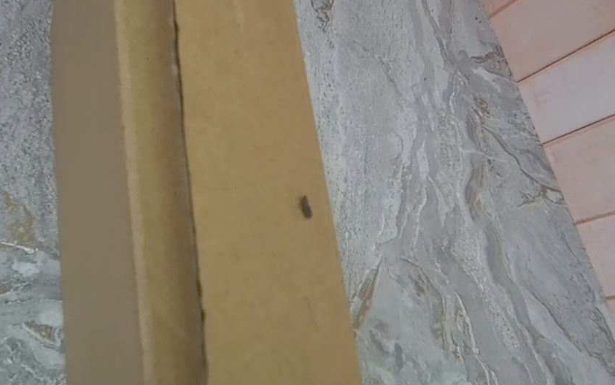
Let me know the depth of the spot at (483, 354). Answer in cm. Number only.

38.1

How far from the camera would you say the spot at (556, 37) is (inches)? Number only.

19.9

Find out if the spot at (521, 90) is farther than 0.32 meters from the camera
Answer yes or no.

Yes

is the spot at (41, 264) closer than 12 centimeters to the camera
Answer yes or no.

No

